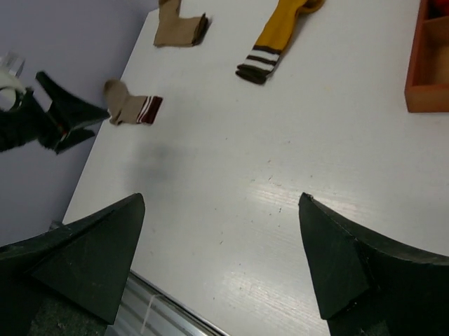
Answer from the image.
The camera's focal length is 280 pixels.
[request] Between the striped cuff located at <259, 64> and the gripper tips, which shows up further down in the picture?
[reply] The gripper tips.
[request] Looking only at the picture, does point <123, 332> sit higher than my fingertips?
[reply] No.
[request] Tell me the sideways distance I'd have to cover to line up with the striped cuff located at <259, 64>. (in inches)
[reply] Right 2.2 in.
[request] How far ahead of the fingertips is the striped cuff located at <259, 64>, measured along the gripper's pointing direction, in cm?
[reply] 37.1 cm.
